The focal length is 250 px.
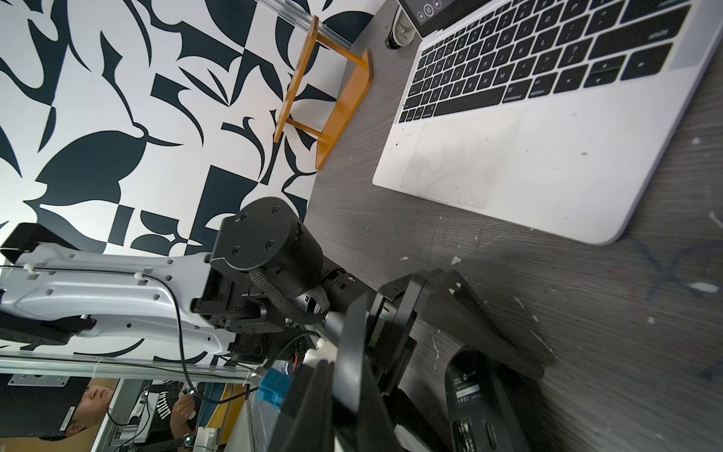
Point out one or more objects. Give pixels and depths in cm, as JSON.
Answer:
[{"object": "thin dark plate", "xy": [352, 341], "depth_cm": 8.0}, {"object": "silver laptop", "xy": [548, 175], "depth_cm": 17.9}]

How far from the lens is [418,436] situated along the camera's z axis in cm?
20.5

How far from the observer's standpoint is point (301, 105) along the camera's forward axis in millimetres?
788

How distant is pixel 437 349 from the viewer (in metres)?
0.23

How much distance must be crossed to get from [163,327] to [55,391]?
27.01 inches

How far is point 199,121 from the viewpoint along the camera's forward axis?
688 mm

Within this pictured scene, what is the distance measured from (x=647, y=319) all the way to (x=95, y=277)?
1.324 ft

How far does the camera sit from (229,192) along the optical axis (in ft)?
2.41

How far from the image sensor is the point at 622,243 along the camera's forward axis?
14.2 centimetres

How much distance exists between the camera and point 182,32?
25.81 inches

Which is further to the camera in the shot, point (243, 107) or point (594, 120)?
point (243, 107)

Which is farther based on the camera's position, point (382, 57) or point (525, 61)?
point (382, 57)

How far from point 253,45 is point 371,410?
88.3 centimetres

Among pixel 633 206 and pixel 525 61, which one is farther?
pixel 525 61

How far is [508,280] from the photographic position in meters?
0.19

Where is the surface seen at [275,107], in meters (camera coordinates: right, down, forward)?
(-0.217, -0.337, 0.759)

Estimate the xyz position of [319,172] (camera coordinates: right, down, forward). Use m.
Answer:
(-0.085, -0.153, 0.744)

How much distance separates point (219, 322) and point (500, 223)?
10.71 inches
